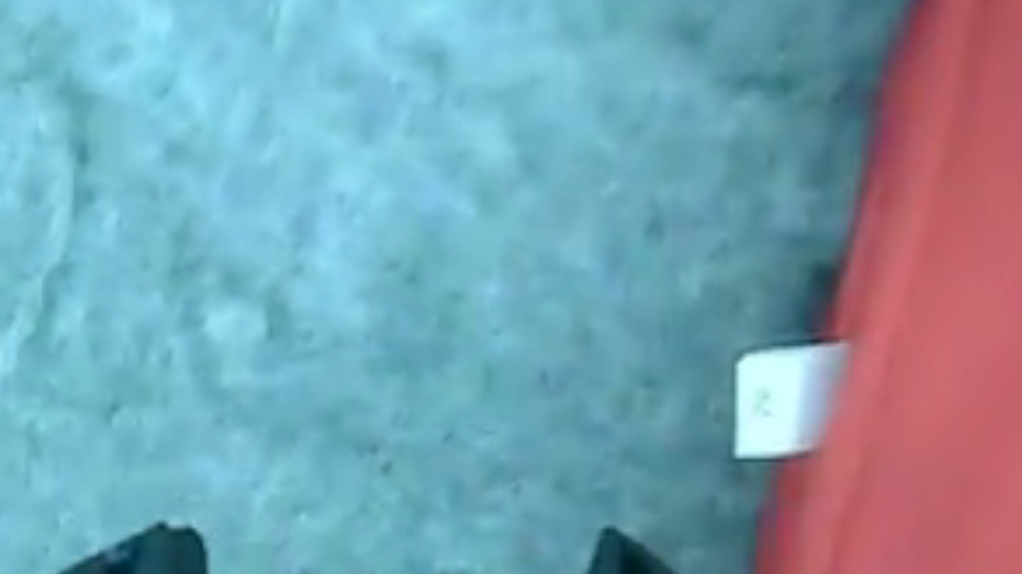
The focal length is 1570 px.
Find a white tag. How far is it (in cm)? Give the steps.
Pixel: (789, 386)
Edges: (791, 348), (791, 453)
Size in pixels = 453 − 348 = 105 px
Actual size ≈ 1.5 cm
Distance = focal length × actual size / size in pixels = 1570 × 1.5 / 105 = 22.4 cm
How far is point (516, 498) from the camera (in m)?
0.248
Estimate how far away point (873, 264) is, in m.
0.212
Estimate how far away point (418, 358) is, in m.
0.240
